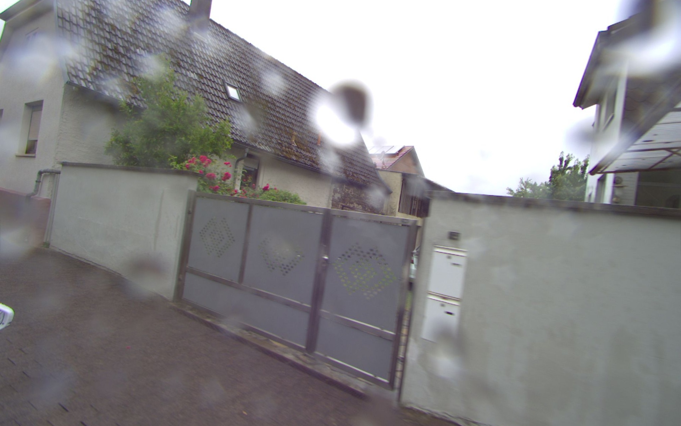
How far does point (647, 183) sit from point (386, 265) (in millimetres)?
7615

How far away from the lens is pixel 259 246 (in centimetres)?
432

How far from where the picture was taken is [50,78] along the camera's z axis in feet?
27.6

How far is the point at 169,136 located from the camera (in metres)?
7.40

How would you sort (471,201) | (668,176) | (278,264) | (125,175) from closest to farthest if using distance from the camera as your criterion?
(278,264) → (125,175) → (668,176) → (471,201)

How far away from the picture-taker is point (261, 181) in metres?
12.2

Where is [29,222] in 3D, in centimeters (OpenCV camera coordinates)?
(-693, -1, 776)

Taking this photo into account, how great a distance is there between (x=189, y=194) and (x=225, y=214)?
85cm

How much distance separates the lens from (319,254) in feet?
12.2

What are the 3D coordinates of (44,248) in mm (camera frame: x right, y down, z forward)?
(-6451, 544, 7581)

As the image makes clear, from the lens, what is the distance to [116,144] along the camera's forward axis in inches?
296

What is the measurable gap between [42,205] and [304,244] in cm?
722

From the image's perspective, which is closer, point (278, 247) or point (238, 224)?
point (278, 247)

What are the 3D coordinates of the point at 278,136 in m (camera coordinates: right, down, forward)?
(-2.38, -3.10, 13.11)

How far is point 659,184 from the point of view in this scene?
7873mm

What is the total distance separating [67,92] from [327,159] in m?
9.18

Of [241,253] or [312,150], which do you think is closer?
[241,253]

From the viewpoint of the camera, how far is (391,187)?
17986 mm

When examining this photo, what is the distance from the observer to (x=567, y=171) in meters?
22.0

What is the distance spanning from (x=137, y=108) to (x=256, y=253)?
6.36 metres

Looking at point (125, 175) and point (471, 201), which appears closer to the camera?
point (125, 175)

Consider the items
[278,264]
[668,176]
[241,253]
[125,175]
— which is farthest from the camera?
[668,176]

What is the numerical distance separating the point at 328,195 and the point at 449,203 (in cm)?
1101
